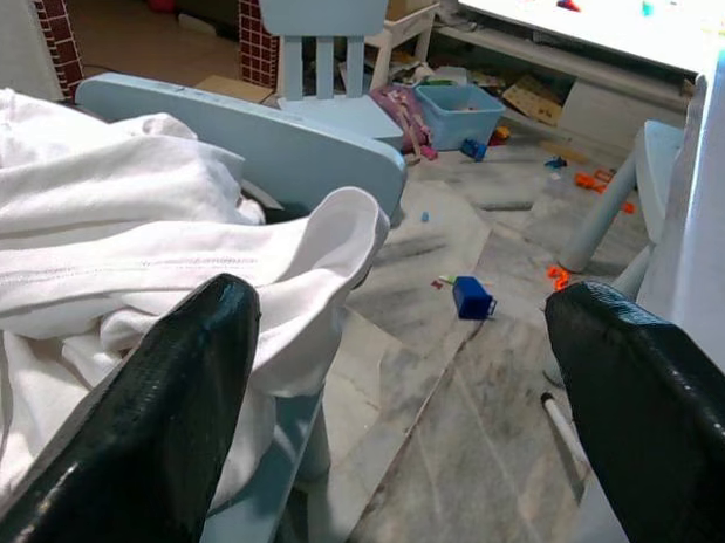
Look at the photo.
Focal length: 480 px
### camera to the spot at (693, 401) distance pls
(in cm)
Estimated at 6.2 centimetres.

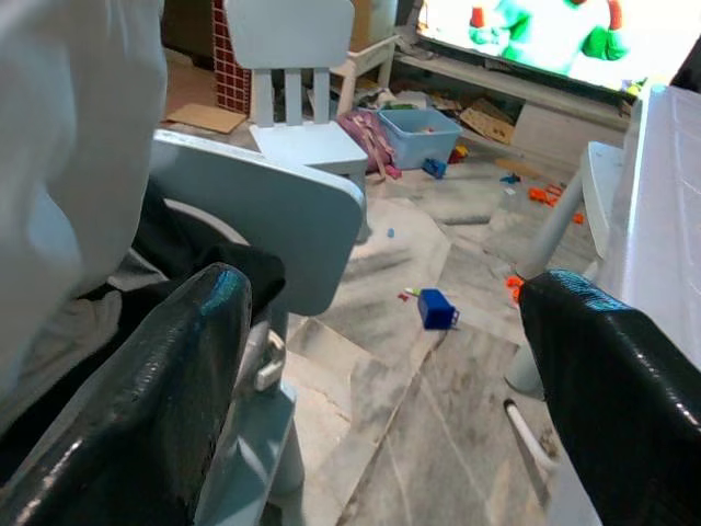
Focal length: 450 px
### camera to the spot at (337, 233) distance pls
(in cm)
Estimated at 47.5 centimetres.

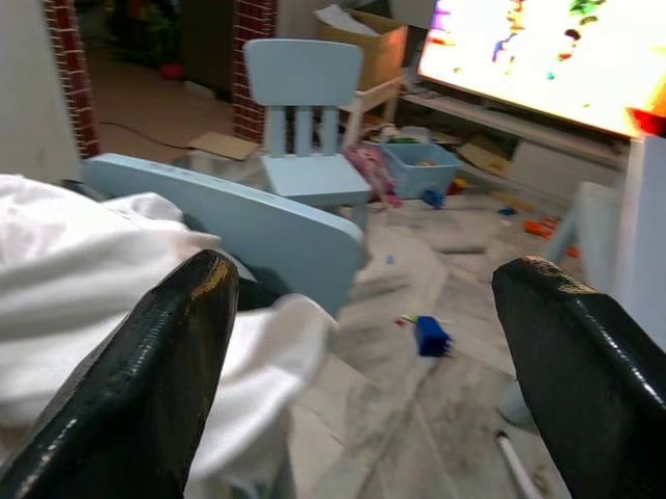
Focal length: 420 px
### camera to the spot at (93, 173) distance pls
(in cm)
Estimated at 50.3 centimetres.

